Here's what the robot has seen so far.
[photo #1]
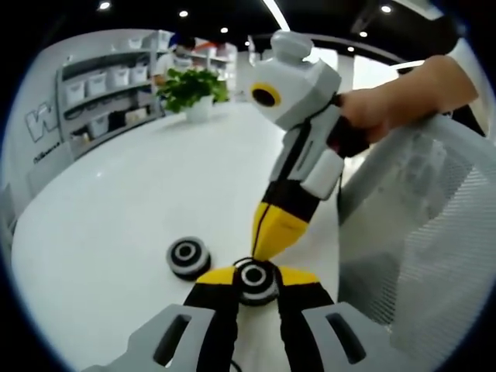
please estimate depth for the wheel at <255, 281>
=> Its depth is about 11.5 centimetres.
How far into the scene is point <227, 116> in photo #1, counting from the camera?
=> It's roughly 84.9 centimetres from the lens.
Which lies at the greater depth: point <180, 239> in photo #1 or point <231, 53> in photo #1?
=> That would be point <231, 53> in photo #1.
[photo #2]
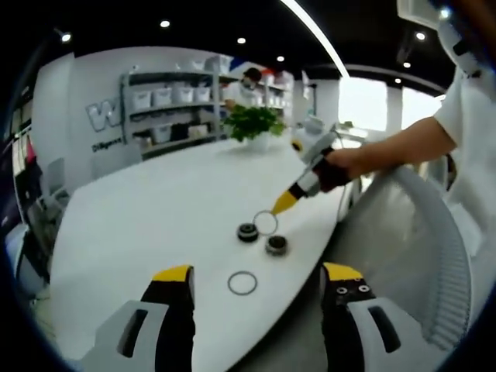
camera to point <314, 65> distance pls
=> The depth is 359.4 centimetres.
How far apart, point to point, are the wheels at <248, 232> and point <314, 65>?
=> Straight line: 536.4 centimetres.
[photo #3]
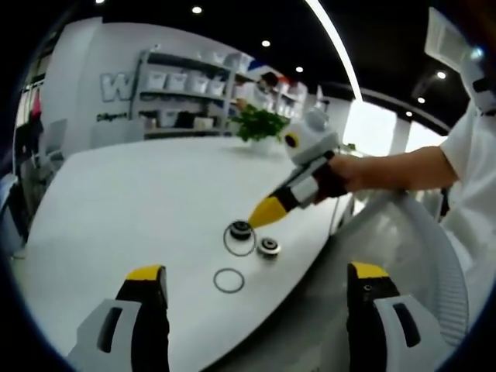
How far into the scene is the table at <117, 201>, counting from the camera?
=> 31.6 centimetres or so.
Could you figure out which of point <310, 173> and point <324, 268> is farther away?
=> That's point <324, 268>.
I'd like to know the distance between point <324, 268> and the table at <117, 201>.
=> About 50.1 centimetres, straight-line.
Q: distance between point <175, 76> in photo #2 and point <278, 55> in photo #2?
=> Straight line: 322.9 centimetres.
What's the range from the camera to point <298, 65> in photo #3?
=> Approximately 359.1 centimetres.
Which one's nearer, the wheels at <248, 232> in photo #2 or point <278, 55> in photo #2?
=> The wheels at <248, 232> in photo #2, I think.
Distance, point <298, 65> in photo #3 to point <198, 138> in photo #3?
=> Best guess: 436.3 centimetres.
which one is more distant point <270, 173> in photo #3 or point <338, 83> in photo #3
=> Point <338, 83> in photo #3, I'd say.
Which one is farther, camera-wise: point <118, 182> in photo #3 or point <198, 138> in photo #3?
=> That's point <198, 138> in photo #3.
